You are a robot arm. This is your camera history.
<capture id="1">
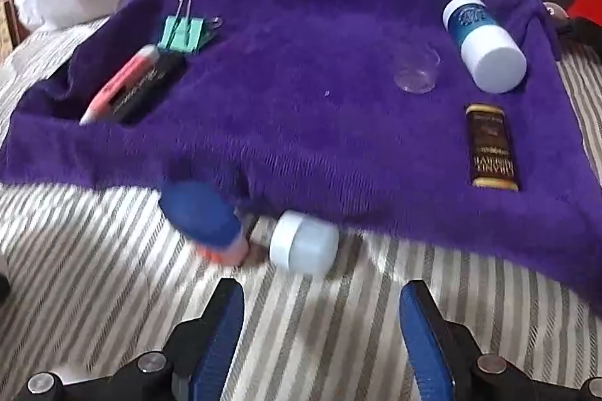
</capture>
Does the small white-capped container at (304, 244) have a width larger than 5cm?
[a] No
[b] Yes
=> [a]
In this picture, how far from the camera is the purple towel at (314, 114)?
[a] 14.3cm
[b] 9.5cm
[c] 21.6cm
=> [c]
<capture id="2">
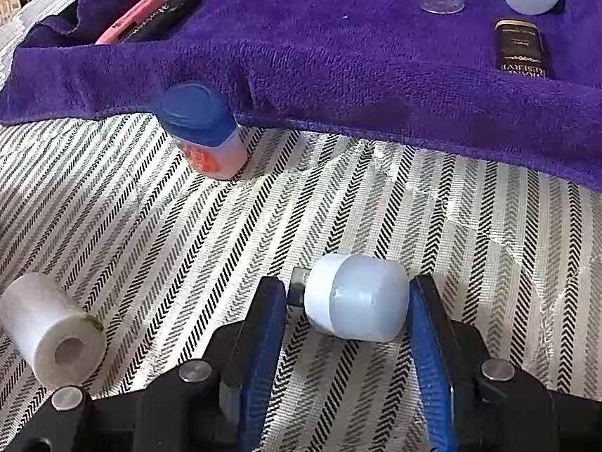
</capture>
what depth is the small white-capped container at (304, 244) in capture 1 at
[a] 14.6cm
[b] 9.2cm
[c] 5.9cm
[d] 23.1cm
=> [a]
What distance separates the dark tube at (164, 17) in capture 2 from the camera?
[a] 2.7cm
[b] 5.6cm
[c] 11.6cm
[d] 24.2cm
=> [d]
